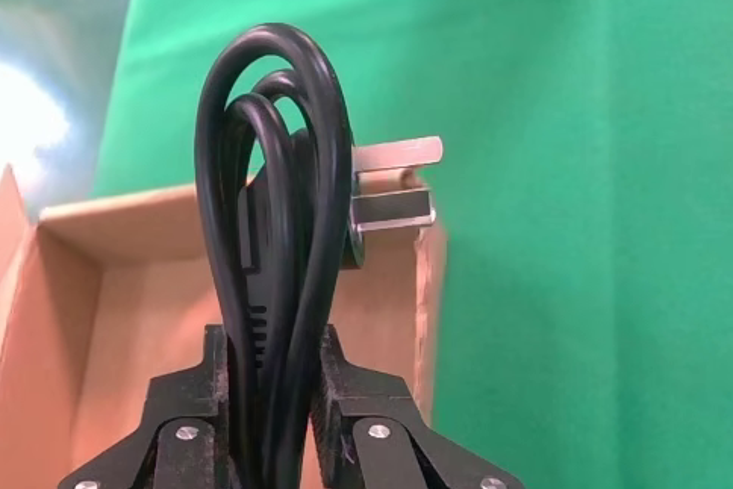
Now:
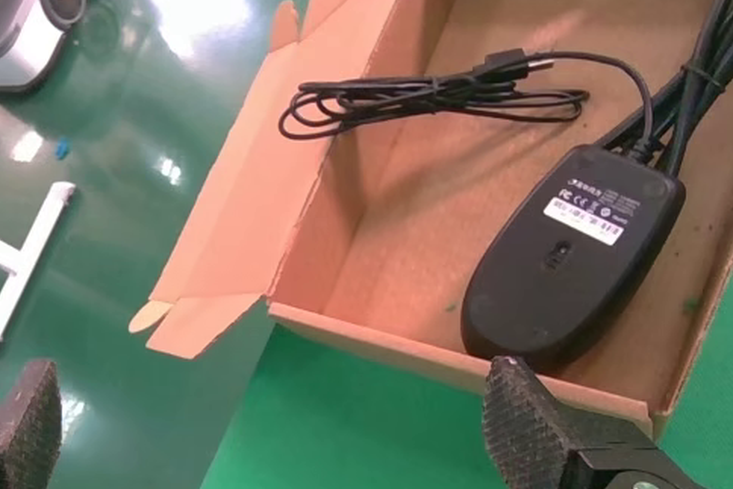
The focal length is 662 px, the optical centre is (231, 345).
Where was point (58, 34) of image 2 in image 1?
out of view
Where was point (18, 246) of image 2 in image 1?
out of view
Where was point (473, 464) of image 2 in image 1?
out of view
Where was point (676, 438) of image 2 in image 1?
out of view
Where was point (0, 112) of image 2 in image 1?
out of view
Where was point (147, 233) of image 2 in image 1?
out of view
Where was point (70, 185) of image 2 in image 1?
out of view
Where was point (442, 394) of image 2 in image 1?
out of view
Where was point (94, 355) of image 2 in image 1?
out of view
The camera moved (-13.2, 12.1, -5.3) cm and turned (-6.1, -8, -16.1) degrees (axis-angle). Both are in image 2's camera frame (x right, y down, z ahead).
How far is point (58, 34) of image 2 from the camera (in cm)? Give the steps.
Match in image 1: out of view, so can't triangulate
Estimated depth ≈ 200.0 cm
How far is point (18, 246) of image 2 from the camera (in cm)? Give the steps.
Match in image 1: out of view, so can't triangulate
Estimated depth ≈ 186.1 cm
